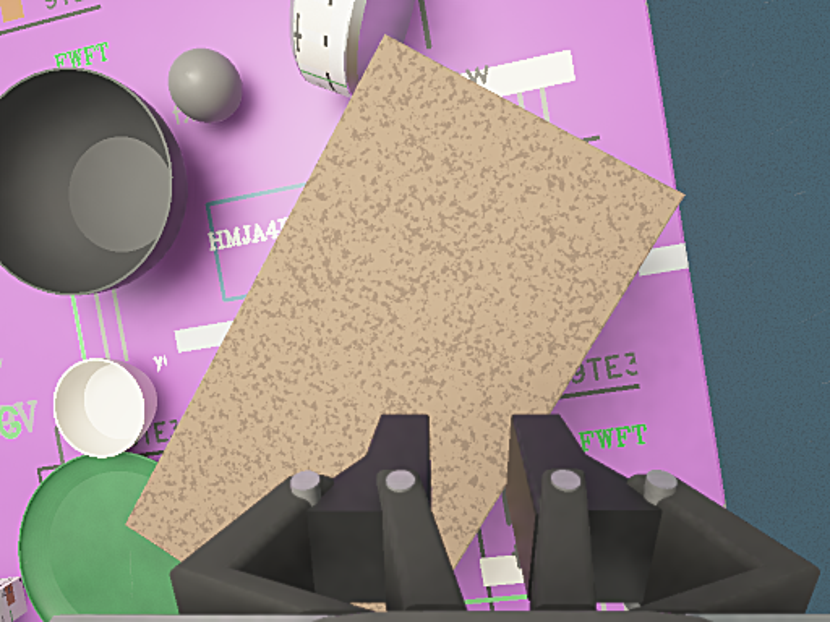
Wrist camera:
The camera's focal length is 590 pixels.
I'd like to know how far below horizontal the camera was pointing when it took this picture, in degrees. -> 81
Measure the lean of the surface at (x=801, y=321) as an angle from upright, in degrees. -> 90
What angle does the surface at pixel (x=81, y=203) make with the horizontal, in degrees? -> 0
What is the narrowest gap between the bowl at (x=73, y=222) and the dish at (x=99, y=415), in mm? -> 41
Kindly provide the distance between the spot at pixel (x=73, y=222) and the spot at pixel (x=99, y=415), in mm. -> 120
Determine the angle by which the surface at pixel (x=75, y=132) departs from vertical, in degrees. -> 46
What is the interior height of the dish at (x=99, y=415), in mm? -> 19
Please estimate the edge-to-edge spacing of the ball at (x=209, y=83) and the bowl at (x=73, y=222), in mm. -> 11
